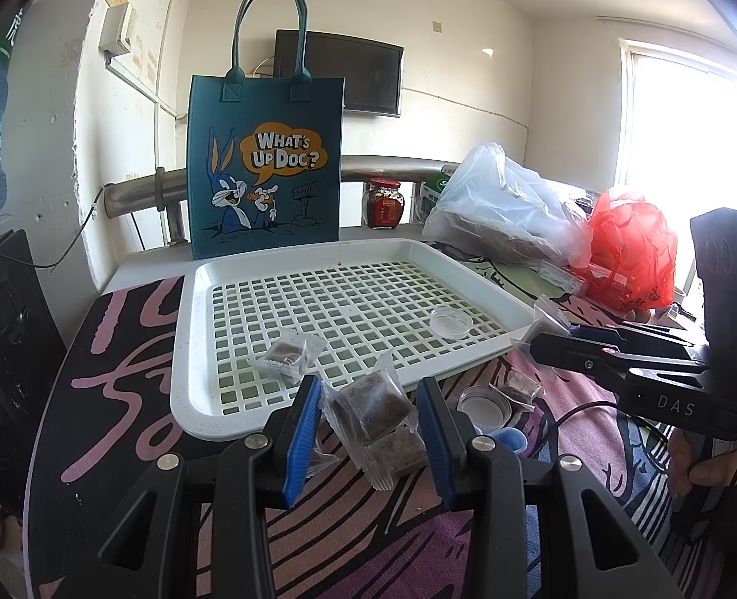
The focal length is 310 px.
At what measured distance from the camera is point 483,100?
176.2 cm

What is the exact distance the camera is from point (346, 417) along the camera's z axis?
0.352 feet

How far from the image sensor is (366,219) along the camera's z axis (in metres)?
0.619

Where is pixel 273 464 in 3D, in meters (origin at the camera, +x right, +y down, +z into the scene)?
(-0.025, 0.044, 0.070)

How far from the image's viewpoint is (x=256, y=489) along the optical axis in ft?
0.202

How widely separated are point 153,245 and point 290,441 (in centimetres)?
83.1

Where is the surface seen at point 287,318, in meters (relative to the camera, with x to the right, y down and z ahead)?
(-0.076, 0.017, 0.277)

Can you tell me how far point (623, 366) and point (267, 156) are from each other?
0.499m

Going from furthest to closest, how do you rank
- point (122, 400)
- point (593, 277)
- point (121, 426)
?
point (593, 277) > point (122, 400) > point (121, 426)

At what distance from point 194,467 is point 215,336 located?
197 mm

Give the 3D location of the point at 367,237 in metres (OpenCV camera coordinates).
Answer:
(-0.002, -0.116, 0.565)

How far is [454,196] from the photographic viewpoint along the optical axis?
53.7 centimetres

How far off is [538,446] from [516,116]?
261.7 cm

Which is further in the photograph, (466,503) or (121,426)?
(121,426)

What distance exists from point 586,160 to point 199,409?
2478mm

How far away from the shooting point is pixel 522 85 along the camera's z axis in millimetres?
1799

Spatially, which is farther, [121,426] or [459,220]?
[459,220]

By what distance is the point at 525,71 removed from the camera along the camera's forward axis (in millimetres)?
1734

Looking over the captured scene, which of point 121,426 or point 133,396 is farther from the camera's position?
point 133,396

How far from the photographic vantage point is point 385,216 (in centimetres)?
60.1

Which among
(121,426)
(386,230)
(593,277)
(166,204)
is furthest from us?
(386,230)

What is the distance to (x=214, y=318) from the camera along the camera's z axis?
0.265 meters

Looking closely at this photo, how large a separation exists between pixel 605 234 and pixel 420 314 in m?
0.372
